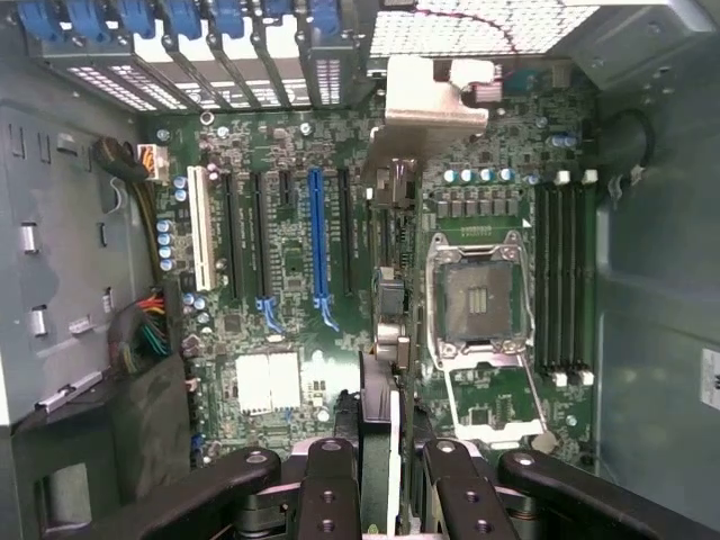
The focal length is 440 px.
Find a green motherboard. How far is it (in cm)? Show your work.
Location: (271, 366)
Endpoints: (172, 268), (593, 268)
Span in the image = 593 - 172 = 421 px
True span ≈ 31.0 cm
Depth = focal length · true span / span in the image = 440 · 31.0 / 421 = 32.4 cm
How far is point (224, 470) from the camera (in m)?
0.09
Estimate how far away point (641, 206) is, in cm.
28.0
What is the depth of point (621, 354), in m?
0.31
